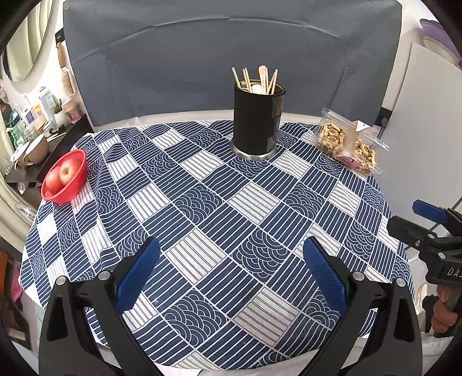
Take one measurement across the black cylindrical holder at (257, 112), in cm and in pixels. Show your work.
True span: about 9.8 cm
Edges: (233, 120), (279, 123)
Apparent span = sqrt((279 - 233)^2 + (123 - 120)^2) = 46 px
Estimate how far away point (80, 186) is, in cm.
33.4
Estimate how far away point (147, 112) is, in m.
0.54
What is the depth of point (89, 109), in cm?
49.1
